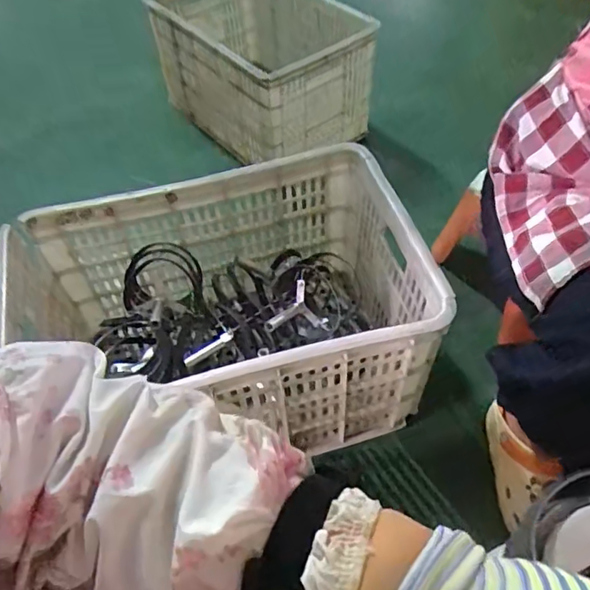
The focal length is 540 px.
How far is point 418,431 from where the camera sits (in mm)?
903

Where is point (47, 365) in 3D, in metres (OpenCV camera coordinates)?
(-0.127, 0.036, 0.273)

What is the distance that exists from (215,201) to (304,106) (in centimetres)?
35.6

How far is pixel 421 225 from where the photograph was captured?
4.432 feet

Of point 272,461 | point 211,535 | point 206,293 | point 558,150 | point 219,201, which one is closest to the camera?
point 211,535

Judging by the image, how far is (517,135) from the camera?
0.646 m

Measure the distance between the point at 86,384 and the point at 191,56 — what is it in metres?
1.017

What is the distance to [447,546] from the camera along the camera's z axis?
0.778 ft

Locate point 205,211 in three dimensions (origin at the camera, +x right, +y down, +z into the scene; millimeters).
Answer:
(-134, -124, 800)

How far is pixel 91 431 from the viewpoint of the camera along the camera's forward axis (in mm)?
269

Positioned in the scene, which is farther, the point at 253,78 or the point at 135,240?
the point at 253,78

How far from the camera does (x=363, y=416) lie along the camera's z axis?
776mm

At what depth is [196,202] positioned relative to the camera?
78.6cm

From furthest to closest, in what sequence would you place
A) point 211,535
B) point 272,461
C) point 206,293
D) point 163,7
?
point 163,7 → point 206,293 → point 272,461 → point 211,535

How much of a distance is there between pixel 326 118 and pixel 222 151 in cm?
51.4

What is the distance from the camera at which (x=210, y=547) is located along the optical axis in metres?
0.234

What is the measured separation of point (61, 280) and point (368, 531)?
0.734 m

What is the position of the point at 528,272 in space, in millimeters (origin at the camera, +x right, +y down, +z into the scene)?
(239, -23, 550)

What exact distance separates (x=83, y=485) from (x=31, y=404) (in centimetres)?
4.6

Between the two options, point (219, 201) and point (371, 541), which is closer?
point (371, 541)

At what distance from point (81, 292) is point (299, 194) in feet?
1.286

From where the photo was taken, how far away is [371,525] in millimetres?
245

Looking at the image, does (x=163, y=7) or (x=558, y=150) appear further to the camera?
(x=163, y=7)
